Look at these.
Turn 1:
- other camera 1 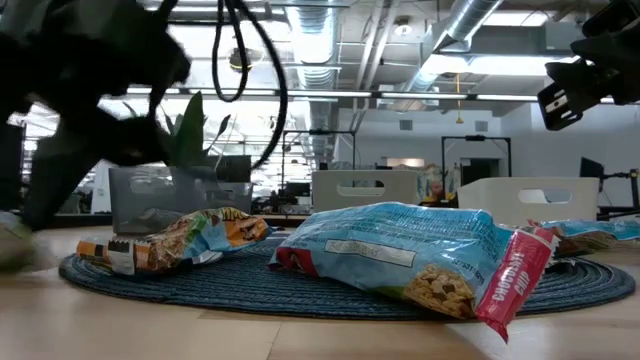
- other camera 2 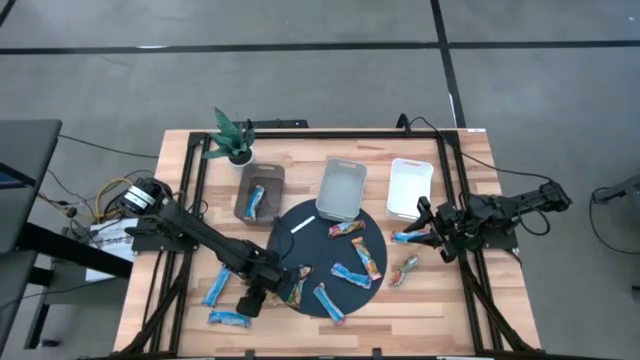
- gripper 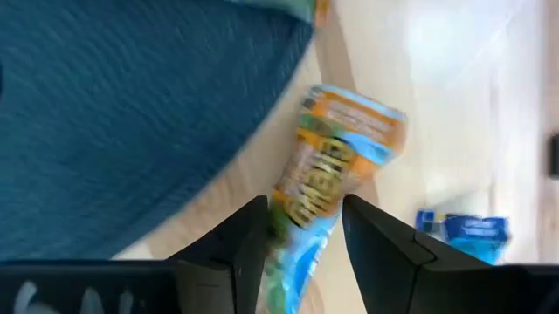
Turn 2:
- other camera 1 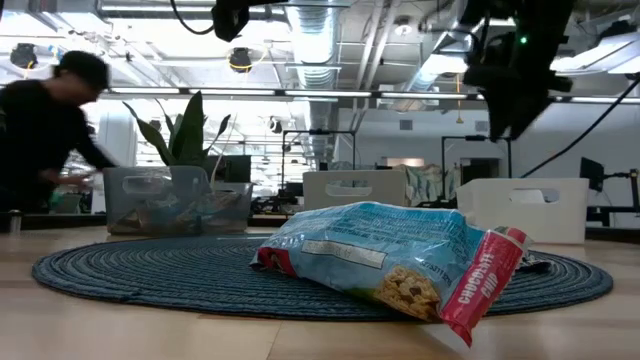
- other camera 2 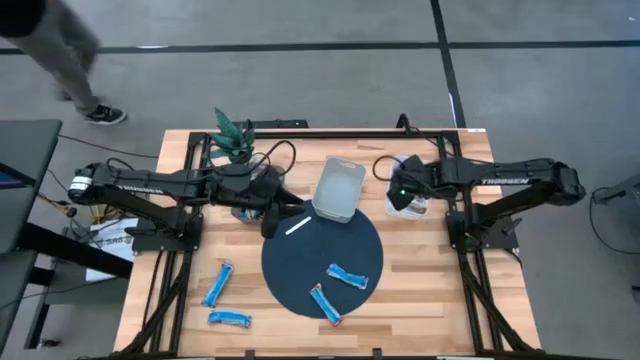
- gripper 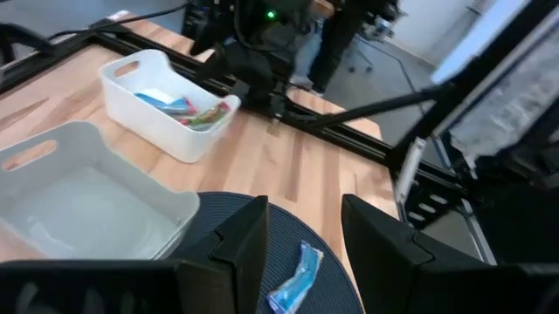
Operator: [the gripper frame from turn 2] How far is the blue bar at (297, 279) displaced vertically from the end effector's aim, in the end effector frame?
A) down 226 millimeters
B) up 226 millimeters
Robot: A
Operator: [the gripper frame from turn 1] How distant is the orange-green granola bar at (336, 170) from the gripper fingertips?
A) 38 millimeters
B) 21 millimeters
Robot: B
